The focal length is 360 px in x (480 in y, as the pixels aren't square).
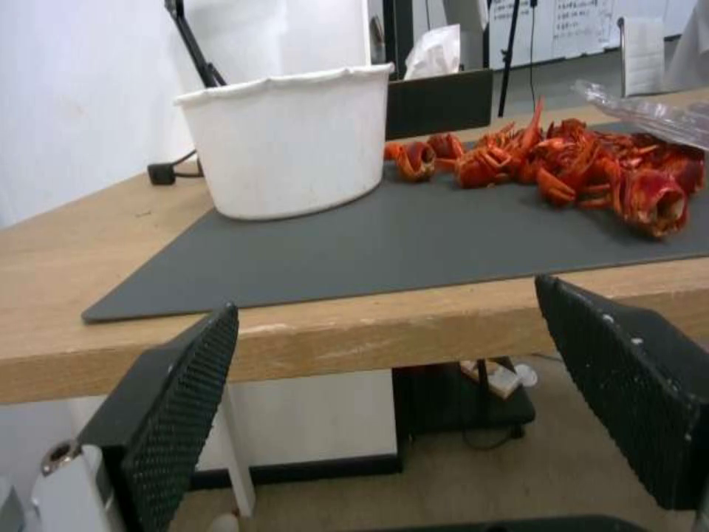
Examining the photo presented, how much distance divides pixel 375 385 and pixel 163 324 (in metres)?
0.840

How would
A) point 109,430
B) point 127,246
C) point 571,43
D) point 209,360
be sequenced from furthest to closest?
point 571,43 > point 127,246 > point 209,360 > point 109,430

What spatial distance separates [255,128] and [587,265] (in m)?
0.255

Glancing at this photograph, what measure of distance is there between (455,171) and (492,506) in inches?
33.06

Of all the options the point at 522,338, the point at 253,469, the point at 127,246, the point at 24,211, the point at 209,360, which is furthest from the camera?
the point at 253,469

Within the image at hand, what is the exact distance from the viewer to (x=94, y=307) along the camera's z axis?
0.780ft

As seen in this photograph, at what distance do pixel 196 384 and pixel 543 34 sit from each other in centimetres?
276.3

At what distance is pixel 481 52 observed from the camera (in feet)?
7.636

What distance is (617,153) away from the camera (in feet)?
0.976

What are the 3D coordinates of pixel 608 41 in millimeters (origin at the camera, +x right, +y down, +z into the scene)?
(1607, -1092, 2252)

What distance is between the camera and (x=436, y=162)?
39.3 centimetres

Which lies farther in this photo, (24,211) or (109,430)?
(24,211)

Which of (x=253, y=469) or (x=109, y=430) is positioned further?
(x=253, y=469)

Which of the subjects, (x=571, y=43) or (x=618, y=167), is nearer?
(x=618, y=167)

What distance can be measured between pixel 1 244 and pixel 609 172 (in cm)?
60.7

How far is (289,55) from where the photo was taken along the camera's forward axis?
748 millimetres

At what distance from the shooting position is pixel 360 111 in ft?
1.088

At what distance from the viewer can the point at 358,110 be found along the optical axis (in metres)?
0.330

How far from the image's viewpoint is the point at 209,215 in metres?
0.391

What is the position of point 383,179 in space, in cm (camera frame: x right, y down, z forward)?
(3.4, -8.0, 42.3)

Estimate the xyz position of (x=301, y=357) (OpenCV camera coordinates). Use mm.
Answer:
(-29, 36, 195)

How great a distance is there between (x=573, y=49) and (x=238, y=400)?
2527mm

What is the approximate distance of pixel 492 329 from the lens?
182 millimetres
